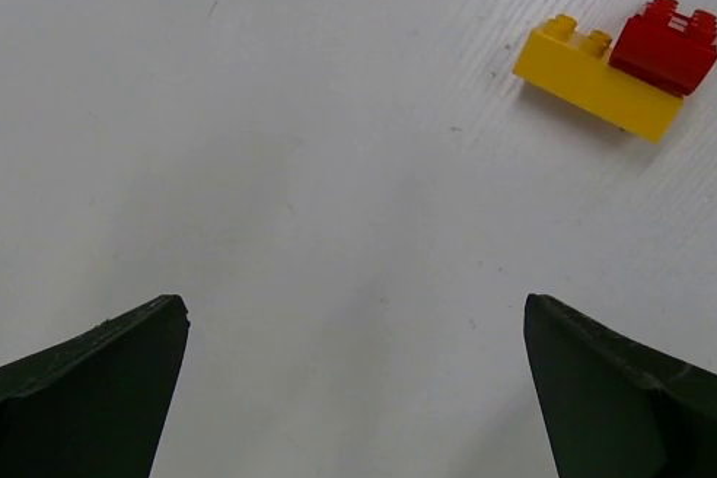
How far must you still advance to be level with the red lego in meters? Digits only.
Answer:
0.092
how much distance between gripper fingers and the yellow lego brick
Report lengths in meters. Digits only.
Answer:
0.140
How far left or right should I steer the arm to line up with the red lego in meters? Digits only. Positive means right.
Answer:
0.107
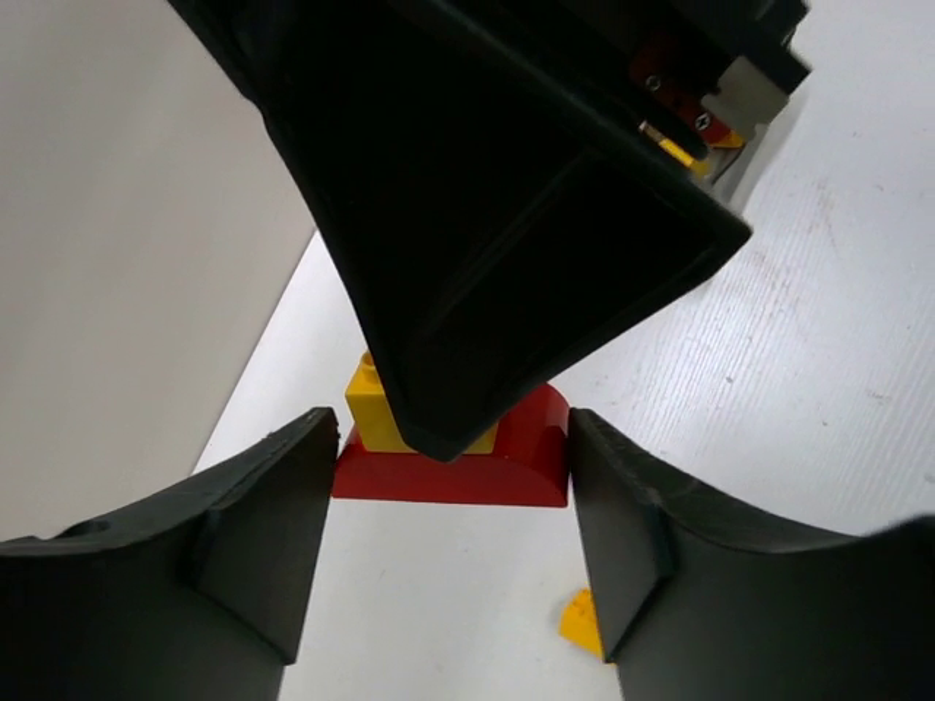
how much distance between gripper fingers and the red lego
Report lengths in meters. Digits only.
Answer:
0.026
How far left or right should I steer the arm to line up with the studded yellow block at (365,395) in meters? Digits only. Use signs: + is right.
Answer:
-0.017
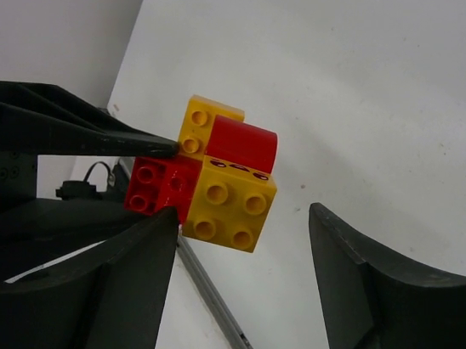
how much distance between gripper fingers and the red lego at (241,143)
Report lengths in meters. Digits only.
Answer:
0.031
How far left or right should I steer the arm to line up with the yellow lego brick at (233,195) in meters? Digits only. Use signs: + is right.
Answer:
-0.003
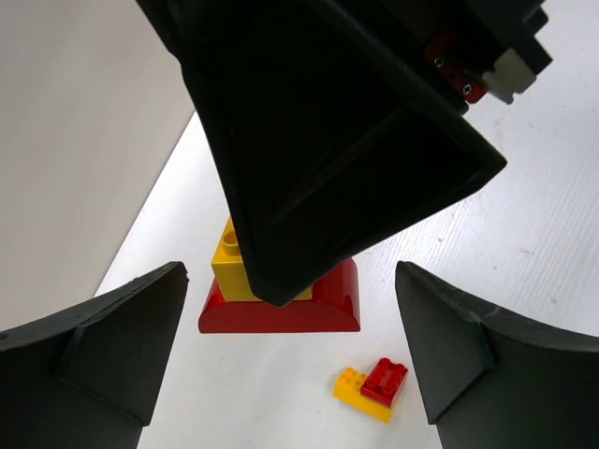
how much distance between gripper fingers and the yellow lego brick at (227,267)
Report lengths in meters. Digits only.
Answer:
0.036
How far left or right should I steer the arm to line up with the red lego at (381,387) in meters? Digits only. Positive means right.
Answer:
0.084
